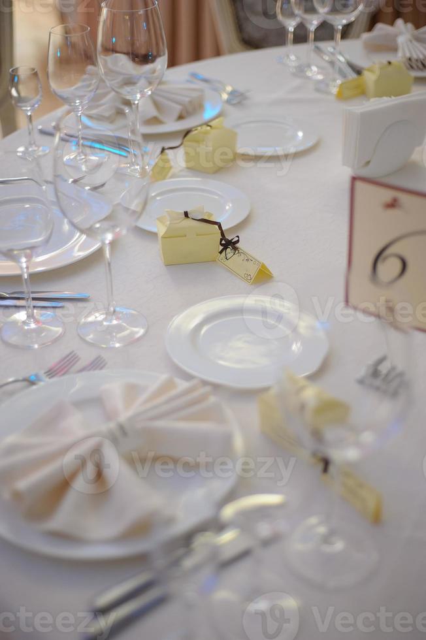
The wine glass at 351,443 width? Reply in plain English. The wine glass at 351,443 measures 2.9 inches across.
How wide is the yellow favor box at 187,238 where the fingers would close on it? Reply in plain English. The breadth of the yellow favor box at 187,238 is about 2.8 inches.
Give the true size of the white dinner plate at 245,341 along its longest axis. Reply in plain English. The longest visible dimension of the white dinner plate at 245,341 is 6.2 inches.
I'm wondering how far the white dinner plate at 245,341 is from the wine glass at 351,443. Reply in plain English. Straight-line distance, the wine glass at 351,443 to the white dinner plate at 245,341: 9.4 inches.
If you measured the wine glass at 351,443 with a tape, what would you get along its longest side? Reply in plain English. Taking its longest dimension, the wine glass at 351,443 measures about 8.5 inches.
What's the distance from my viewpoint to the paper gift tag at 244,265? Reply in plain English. The camera is separated from the paper gift tag at 244,265 by 45.1 inches.
